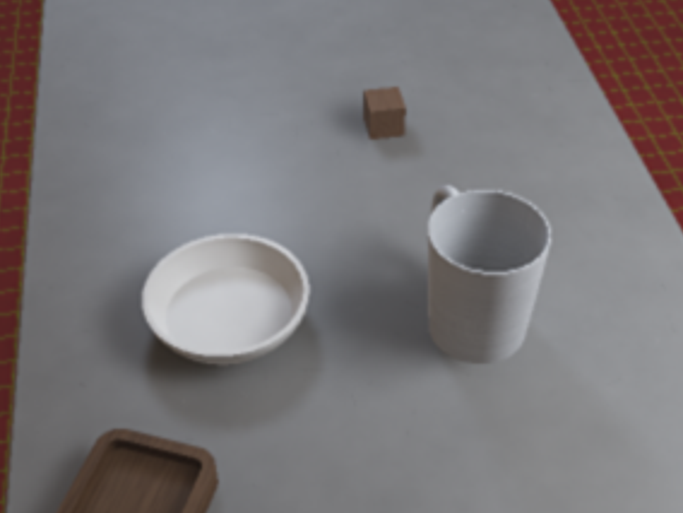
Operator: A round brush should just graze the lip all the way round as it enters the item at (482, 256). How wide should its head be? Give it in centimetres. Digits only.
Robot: 7.7
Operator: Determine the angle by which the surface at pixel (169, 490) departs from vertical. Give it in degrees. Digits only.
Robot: 90
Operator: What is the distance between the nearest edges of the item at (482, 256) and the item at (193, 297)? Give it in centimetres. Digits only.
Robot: 8.5
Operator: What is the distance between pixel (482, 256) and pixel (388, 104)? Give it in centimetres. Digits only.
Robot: 19.8
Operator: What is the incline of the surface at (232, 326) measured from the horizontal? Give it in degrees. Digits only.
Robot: 0
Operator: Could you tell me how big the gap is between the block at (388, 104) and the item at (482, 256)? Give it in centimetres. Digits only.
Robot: 14.6
